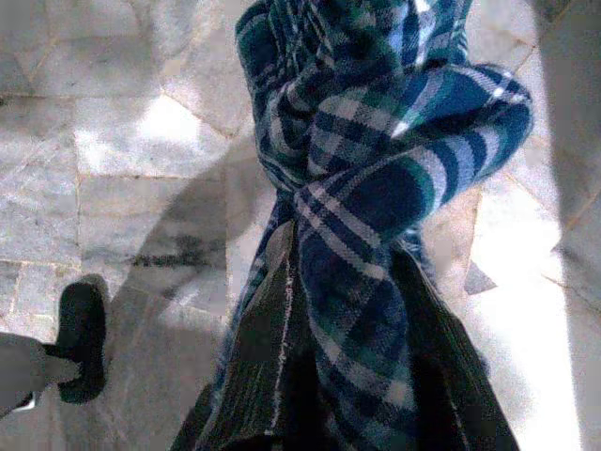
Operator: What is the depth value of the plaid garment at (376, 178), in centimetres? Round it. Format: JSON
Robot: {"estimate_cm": 6}
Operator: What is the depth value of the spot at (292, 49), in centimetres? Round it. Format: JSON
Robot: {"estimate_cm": 11}
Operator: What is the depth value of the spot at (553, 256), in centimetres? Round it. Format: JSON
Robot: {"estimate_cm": 63}
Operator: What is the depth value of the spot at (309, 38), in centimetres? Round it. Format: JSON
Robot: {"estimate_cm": 9}
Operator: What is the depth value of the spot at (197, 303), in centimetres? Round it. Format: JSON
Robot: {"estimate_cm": 62}
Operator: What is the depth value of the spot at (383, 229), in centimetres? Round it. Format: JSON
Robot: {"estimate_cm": 6}
